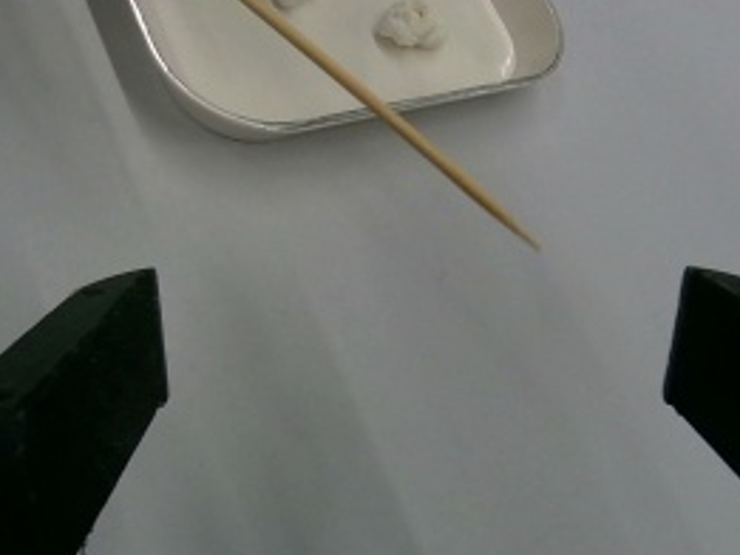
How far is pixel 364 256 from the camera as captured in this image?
6.91 inches

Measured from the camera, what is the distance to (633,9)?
0.927 ft

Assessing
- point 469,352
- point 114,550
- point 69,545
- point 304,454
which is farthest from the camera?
point 469,352

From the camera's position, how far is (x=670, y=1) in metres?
0.30

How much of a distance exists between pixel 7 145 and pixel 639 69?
0.809ft

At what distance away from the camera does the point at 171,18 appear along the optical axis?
6.76 inches

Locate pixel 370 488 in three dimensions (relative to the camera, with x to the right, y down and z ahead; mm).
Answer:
(0, 52, 154)

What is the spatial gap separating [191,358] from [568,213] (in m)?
0.14

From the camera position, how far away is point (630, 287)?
218 millimetres

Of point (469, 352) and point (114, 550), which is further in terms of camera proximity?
point (469, 352)

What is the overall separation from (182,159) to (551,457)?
132 mm

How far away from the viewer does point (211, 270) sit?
0.507 feet

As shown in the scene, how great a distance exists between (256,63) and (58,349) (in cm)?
13.2

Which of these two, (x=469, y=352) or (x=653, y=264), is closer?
(x=469, y=352)

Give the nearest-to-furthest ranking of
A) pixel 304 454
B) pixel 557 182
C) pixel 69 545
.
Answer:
pixel 69 545, pixel 304 454, pixel 557 182

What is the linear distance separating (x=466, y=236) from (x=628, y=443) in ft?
0.27

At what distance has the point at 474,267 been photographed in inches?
7.52

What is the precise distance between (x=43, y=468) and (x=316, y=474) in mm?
93

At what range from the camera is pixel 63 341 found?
0.227 feet

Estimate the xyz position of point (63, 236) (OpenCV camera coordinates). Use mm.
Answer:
(-71, -10, 142)

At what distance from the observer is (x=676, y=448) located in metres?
0.20

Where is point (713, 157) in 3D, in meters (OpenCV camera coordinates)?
(0.150, -0.053, 0.269)

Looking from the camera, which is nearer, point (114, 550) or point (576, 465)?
point (114, 550)
